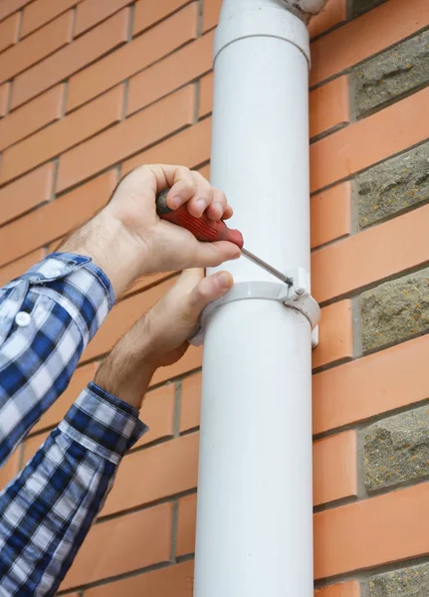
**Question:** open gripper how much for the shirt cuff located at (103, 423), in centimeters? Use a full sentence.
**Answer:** For the shirt cuff located at (103, 423), the width is 7.4 cm.

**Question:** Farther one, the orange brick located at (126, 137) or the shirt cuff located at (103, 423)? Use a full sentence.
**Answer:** Of the orange brick located at (126, 137) and the shirt cuff located at (103, 423), the more distant from the viewpoint is the orange brick.

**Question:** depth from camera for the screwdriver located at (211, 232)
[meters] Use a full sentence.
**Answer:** In this image, the depth of the screwdriver located at (211, 232) is roughly 1.535 m.

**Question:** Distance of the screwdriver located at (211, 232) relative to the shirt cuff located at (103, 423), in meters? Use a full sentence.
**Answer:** Going straight from the shirt cuff located at (103, 423) to the screwdriver located at (211, 232) covers 0.275 m.

